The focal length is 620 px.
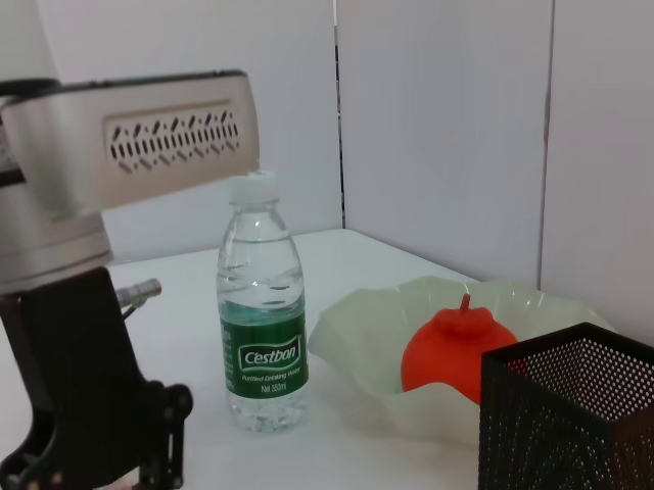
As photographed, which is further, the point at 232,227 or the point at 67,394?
the point at 232,227

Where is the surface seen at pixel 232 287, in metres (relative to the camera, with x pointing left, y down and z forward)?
(0.067, 0.027, 0.409)

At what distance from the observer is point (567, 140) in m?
0.598

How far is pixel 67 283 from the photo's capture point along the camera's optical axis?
0.233 m

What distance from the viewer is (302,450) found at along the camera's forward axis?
412mm

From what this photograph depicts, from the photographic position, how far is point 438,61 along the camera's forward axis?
74.2 cm

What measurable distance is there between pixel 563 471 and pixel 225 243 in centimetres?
25.0

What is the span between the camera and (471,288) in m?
0.553

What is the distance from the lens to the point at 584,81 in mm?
570

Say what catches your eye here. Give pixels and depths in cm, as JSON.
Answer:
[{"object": "orange", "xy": [455, 352], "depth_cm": 42.2}, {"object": "fruit plate", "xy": [358, 338], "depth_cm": 50.3}, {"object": "bottle", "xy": [263, 317], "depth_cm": 40.7}]

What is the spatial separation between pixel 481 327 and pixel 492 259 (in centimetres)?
30.7

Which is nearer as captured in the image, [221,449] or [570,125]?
[221,449]

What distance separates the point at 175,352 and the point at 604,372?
37.9 centimetres

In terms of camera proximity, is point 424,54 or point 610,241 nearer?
point 610,241

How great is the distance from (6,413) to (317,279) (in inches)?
14.70

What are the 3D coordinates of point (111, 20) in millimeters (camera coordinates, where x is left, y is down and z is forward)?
(280, -285, 789)

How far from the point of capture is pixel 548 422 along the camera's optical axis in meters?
0.258

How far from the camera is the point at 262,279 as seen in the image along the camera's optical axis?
0.405m
